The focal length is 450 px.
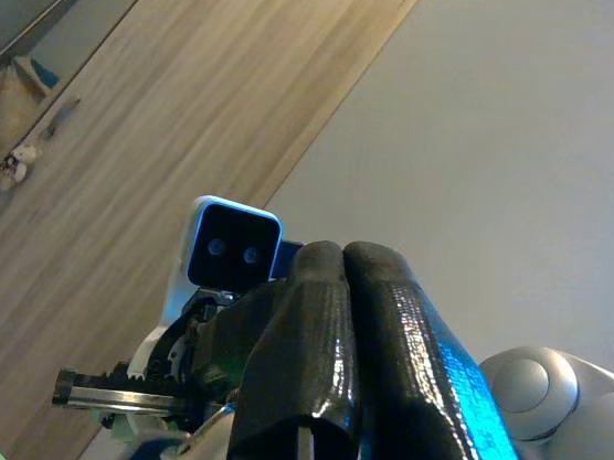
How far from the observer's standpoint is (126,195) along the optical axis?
3.054 feet

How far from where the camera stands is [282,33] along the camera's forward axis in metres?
0.891

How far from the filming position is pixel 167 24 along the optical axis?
2.930ft

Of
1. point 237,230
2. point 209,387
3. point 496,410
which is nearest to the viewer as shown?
point 496,410

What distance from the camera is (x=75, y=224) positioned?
0.934m

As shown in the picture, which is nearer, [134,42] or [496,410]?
[496,410]

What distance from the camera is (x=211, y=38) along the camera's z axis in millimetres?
895

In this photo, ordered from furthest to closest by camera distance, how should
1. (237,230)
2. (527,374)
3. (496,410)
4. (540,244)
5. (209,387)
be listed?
(540,244), (527,374), (237,230), (209,387), (496,410)

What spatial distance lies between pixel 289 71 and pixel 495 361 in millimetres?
750

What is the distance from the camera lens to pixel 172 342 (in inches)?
7.10

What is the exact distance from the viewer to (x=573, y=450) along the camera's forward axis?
22.8 centimetres

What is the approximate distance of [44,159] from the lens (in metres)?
0.915

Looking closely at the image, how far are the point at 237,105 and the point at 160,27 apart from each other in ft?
0.729

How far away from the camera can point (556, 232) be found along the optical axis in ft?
2.711

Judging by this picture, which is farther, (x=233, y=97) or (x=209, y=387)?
(x=233, y=97)

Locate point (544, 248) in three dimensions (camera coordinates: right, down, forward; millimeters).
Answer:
(436, 34, 816)

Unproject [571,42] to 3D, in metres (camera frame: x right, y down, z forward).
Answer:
(0.505, -0.359, 0.843)

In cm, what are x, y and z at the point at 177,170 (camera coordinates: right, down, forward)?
(-26.9, -12.4, 92.3)

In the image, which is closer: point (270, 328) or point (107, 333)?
point (270, 328)

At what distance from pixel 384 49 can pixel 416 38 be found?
2.54 inches

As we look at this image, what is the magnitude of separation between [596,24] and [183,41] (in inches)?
31.81

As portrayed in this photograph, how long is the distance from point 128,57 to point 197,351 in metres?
0.903

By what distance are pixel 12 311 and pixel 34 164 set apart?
0.311m
